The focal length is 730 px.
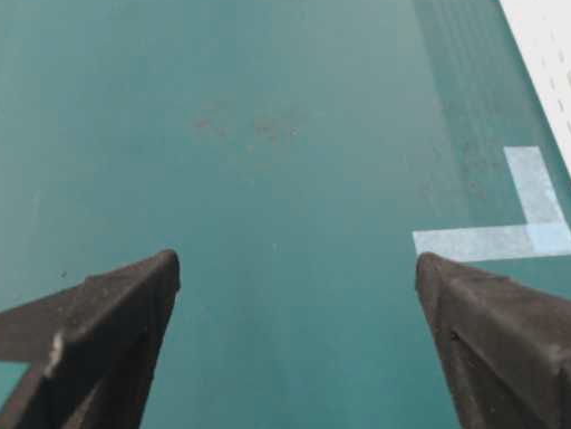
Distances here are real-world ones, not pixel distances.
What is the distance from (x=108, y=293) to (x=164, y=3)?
0.33 meters

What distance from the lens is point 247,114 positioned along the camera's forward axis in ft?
1.20

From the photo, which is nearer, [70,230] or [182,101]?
[70,230]

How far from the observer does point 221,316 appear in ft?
0.95

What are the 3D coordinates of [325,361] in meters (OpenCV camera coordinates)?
(0.015, 0.057, 0.281)

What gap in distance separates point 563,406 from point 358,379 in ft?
0.63

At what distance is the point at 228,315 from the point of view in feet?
0.95

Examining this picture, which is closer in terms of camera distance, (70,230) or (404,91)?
(70,230)

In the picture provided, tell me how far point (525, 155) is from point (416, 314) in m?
0.11

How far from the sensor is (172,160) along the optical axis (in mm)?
342

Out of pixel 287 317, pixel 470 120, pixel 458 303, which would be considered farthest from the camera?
pixel 470 120

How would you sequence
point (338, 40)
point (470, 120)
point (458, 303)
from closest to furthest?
point (458, 303)
point (470, 120)
point (338, 40)

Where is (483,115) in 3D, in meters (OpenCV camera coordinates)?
(0.101, -0.051, 0.374)

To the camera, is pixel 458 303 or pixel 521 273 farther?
pixel 521 273

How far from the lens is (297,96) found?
375 mm

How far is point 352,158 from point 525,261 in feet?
0.31

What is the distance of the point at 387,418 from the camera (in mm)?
267

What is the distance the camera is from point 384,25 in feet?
1.36

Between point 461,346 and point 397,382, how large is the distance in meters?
0.15

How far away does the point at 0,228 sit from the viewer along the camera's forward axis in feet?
1.02

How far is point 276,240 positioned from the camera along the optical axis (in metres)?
0.32

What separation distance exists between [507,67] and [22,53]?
25.9 centimetres

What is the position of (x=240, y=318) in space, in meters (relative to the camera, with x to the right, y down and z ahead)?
(-0.018, 0.042, 0.291)
